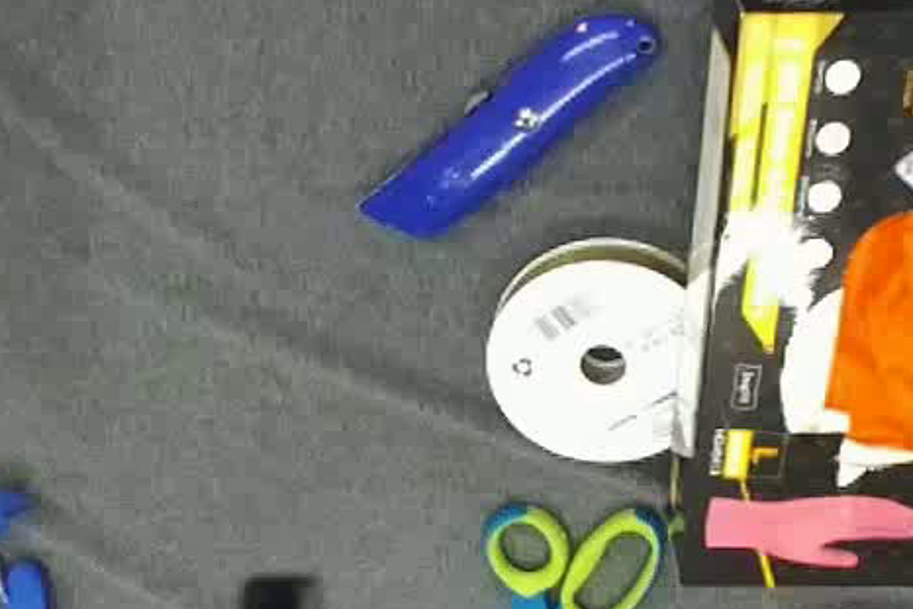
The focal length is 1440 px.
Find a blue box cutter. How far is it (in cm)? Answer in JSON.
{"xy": [510, 132], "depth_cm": 57.4}
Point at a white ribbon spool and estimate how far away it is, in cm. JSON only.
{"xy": [567, 400], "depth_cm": 63.2}
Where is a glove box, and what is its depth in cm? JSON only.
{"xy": [898, 263], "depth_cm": 51.3}
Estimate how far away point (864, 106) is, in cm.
48.2
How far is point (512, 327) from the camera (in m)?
0.616
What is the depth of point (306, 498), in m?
0.719
